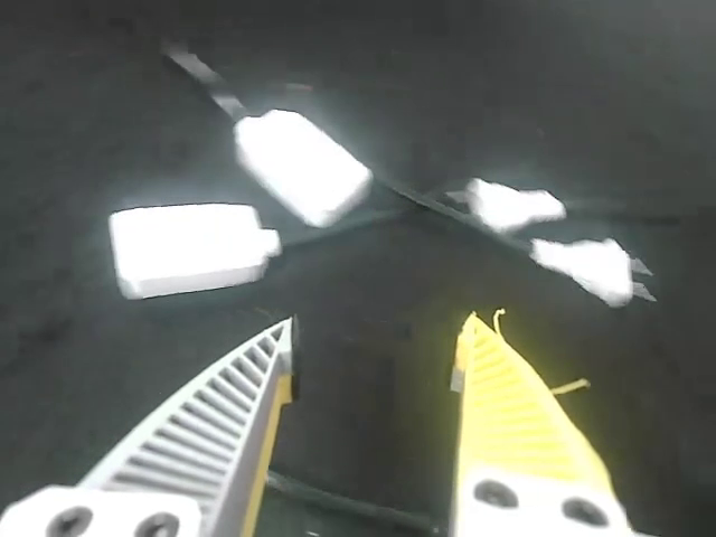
point 361,360 vs point 101,72 closest: point 361,360
point 307,468 vs point 491,129 closest: point 307,468
point 658,99 vs point 182,113 closest: point 182,113
distance camera to point 543,36: 301 millimeters
distance between point 658,99 and point 361,360: 239 millimeters
distance point 101,72 to point 543,36: 242 millimeters
distance between point 491,129 and point 307,468: 185 millimeters
